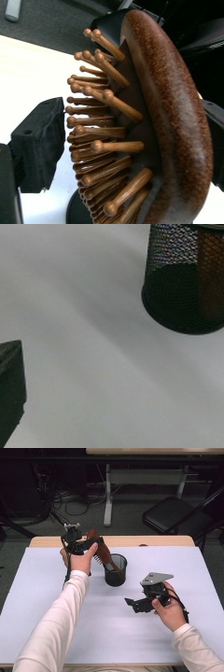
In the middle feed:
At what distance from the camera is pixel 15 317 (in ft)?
0.792

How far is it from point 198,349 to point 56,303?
0.127m

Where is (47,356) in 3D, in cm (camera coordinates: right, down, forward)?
(-5.0, 1.6, 21.7)

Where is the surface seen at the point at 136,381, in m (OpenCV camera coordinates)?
(0.018, 0.033, 0.204)

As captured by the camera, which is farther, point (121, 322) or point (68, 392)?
point (121, 322)

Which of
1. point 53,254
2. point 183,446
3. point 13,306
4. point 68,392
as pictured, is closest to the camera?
point 183,446

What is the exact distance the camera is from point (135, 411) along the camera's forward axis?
19.1 centimetres

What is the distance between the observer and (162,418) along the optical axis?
0.615 feet

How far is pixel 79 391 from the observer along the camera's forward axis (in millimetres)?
200

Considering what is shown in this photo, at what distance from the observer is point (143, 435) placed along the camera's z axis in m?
0.181

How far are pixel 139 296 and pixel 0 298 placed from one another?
12.5 cm

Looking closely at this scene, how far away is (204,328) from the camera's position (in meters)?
0.225

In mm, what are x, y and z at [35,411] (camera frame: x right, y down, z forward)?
(-52, 51, 192)

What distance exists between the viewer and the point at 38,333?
23.1 cm

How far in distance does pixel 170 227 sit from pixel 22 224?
0.711 feet

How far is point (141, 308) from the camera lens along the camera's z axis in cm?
24.6

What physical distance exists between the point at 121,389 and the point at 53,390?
4.8 cm

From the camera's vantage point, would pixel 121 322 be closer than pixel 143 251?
Yes

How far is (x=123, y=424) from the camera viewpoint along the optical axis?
0.186m

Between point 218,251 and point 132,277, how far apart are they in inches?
4.40

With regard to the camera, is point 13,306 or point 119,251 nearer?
point 13,306

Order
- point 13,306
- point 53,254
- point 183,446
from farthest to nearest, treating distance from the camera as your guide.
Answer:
point 53,254, point 13,306, point 183,446
